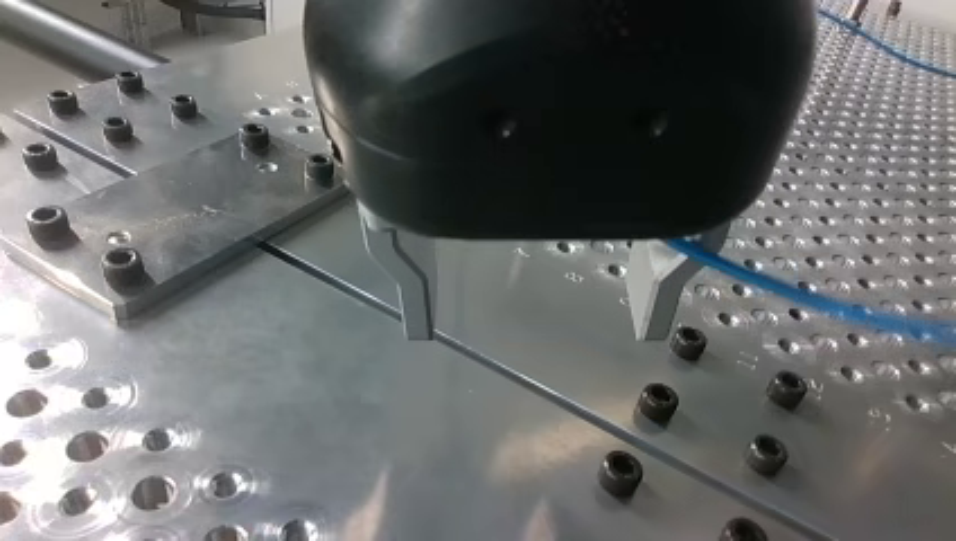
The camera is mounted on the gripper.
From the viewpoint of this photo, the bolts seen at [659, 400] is 0.191 m away.
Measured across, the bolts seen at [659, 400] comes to 0.010 m.
